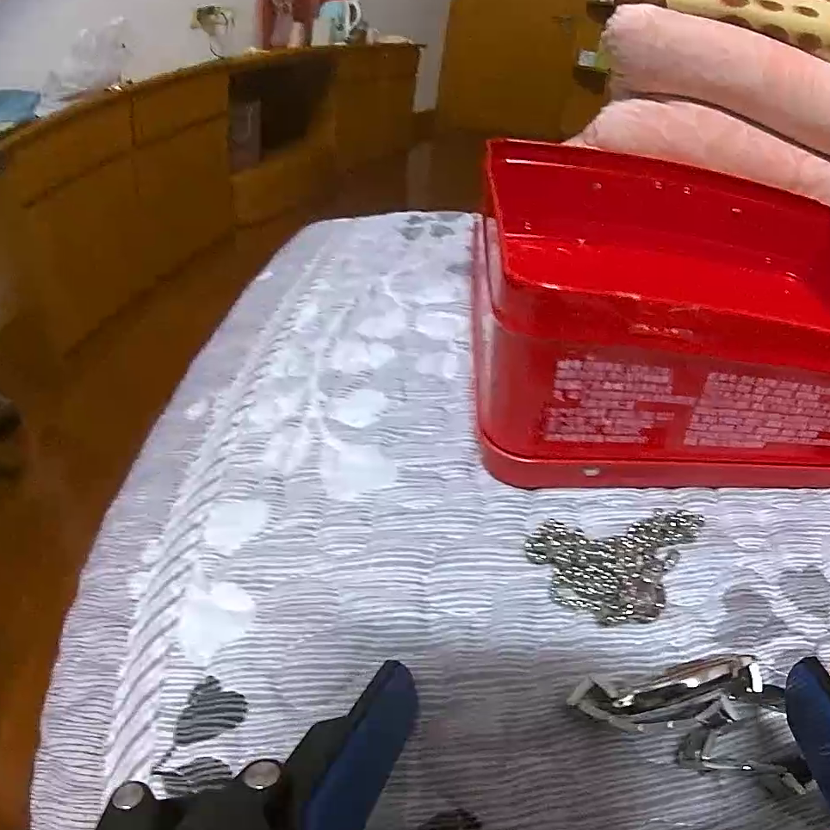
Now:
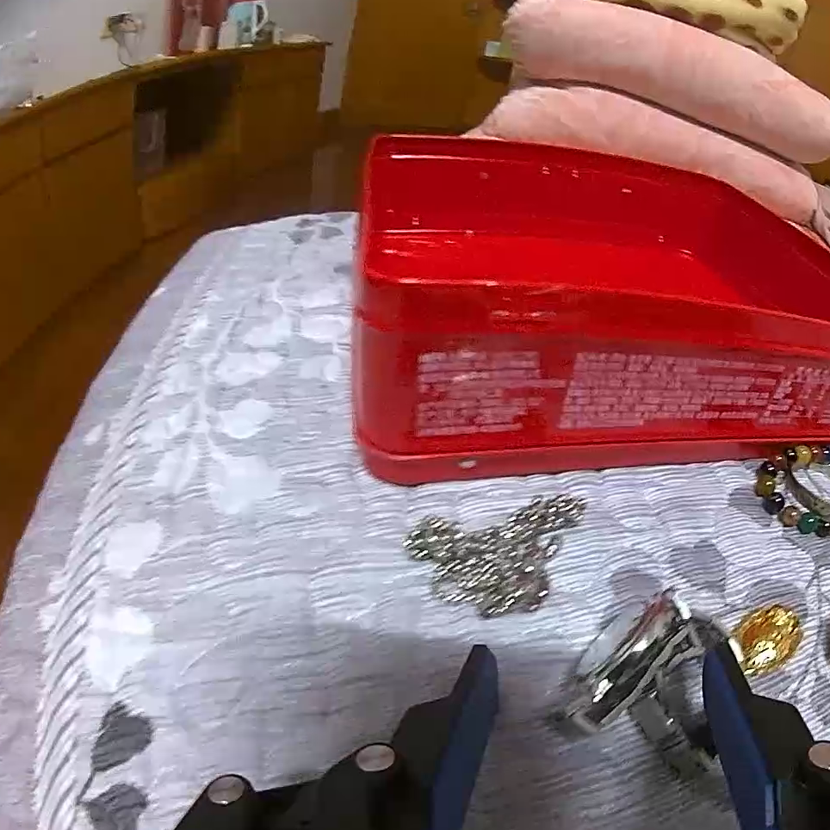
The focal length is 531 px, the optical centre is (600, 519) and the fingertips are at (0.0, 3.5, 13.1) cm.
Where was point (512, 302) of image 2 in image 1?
[654, 317]
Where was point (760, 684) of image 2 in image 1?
out of view
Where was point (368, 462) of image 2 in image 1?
[490, 462]
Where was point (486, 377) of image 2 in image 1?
[619, 389]
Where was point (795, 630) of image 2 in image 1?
out of view
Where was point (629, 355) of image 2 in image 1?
[757, 378]
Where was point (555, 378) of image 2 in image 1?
[685, 395]
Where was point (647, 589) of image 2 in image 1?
[757, 608]
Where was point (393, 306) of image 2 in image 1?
[531, 310]
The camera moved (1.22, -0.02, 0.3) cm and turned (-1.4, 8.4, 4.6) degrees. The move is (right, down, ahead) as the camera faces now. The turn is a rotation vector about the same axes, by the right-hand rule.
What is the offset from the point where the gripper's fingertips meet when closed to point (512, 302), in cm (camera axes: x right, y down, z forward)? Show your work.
In image 1: (654, 317)
Lens distortion: too large to triangulate
Depth by eye ≈ 12.2 cm
Right of the camera ≈ -2.2 cm
Down from the camera ≈ -5.4 cm
Offset = (right, down, depth) − fingertips = (-2.2, -5.4, 12.2) − (0.0, 3.5, 13.1) = (-2.2, -8.9, -0.9) cm
Between the fingers? no
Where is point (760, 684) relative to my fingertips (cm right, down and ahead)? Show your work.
In image 1: out of view, so can't triangulate
Depth by eye ≈ 14.5 cm
Right of the camera ≈ 4.7 cm
Down from the camera ≈ 4.8 cm
Offset = (right, down, depth) − fingertips = (4.7, 4.8, 14.5) − (0.0, 3.5, 13.1) = (4.7, 1.3, 1.4) cm
Between the fingers? maybe
